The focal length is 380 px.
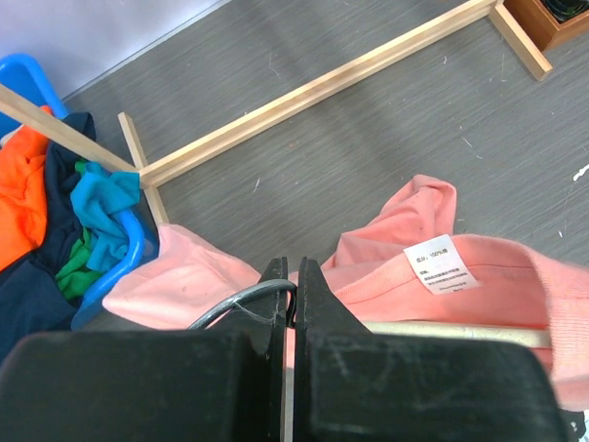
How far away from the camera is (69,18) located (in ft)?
1.913

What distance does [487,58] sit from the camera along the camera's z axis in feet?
1.859

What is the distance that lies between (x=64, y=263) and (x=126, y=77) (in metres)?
0.381

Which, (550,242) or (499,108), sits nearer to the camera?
(550,242)

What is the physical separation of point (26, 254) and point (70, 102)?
36.6 centimetres

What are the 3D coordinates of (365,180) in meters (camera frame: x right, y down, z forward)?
(0.103, -0.058, 0.556)

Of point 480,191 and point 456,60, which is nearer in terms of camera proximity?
point 480,191

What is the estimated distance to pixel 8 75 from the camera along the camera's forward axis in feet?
1.850

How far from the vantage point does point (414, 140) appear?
21.94 inches

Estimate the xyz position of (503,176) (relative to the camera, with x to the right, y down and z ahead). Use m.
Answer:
(0.289, -0.062, 0.525)

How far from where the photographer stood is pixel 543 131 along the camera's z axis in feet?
1.734

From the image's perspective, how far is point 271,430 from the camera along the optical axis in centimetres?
7.0

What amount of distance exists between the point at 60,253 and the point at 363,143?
1.397 ft

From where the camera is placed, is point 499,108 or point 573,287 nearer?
point 573,287

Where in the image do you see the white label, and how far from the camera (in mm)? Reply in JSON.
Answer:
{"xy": [439, 264], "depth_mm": 185}

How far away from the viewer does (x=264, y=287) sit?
0.352 ft

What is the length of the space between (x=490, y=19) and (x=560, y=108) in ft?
0.570

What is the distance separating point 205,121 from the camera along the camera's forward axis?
623 millimetres
